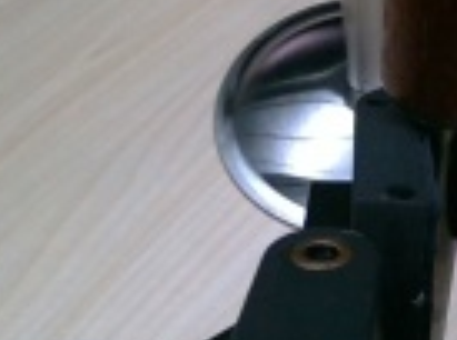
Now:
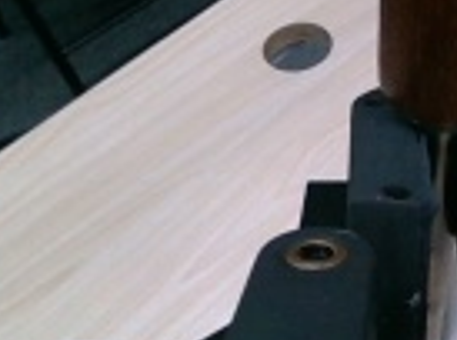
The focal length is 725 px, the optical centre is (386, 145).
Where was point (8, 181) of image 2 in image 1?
out of view
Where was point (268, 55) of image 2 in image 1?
out of view
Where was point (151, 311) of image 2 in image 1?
[55, 85]
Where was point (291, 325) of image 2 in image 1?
on the gripper
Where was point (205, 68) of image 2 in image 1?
out of view
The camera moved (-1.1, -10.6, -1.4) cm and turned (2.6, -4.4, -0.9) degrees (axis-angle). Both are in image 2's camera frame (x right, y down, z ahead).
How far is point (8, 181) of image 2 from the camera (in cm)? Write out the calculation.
Match in image 1: out of view, so can't triangulate
Depth by eye ≈ 45.5 cm
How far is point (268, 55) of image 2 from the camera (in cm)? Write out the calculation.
Match in image 1: out of view, so can't triangulate
Depth by eye ≈ 51.2 cm
